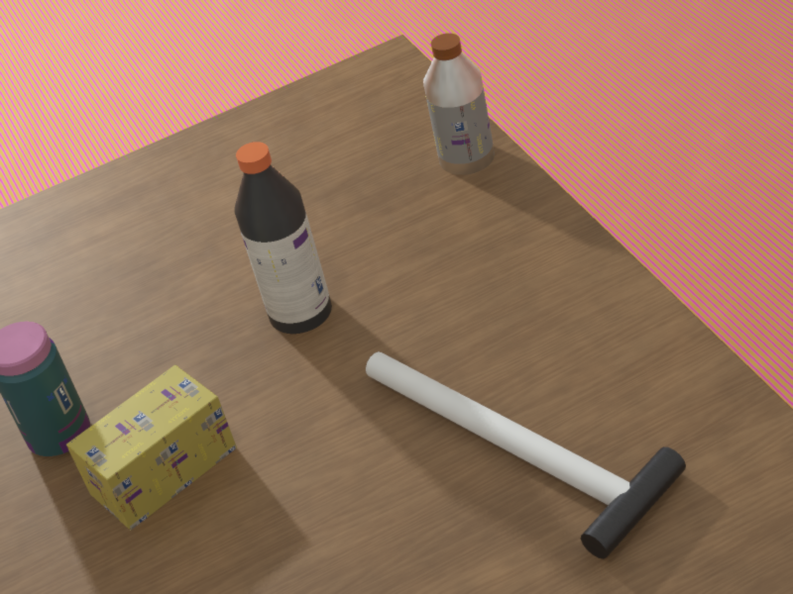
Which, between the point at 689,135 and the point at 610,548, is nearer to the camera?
the point at 610,548

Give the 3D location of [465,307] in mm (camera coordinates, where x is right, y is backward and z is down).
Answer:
(67, -1492, 10)

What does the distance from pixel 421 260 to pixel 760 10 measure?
156.1 centimetres

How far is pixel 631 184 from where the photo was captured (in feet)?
8.460

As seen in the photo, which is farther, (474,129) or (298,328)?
(474,129)

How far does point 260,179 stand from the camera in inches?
55.13

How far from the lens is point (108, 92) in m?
3.070

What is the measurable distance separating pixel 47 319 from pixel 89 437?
0.895ft

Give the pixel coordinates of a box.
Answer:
(153, 445)

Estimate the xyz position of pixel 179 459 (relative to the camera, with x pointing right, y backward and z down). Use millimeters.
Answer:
(-191, -1363, 144)

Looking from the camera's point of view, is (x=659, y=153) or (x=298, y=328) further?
(x=659, y=153)

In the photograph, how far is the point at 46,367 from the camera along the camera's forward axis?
1375mm

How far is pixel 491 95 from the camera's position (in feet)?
9.297

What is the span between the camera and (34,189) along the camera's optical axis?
9.424ft

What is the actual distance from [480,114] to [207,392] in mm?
441

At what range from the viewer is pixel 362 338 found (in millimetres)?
1486

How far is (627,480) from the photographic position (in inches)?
51.22

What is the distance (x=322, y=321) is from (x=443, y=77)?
28.1 centimetres
